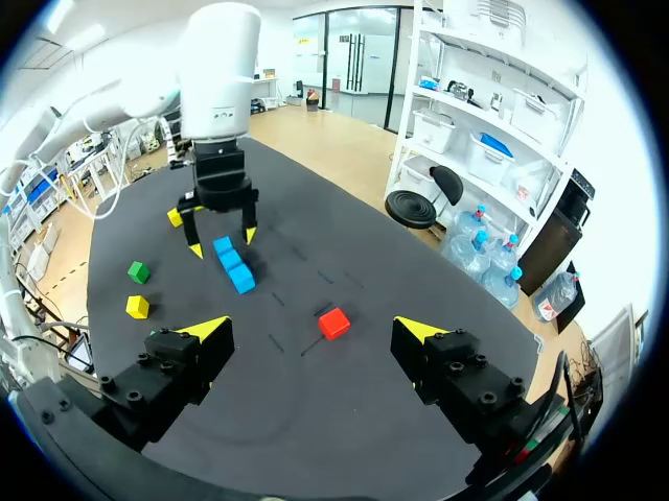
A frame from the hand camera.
> Which side of the small green cube at (138,271), right or left from the camera's view, is nearer to the red cube at (332,323) for a hand to reach in?
right
> If you subtract the horizontal image position of the small green cube at (138,271) from that of the blue cube at (240,276), measured from the left edge, is the result positive?
yes
> Along the camera's left-right direction, which way would the yellow cube at (138,305) have to move to get farther from the blue cube at (240,276): left or right?
left
> If the image is split into two equal columns numbered 0 and 1 from the right, which holds the yellow cube at (138,305), column 1 or column 0?
column 1
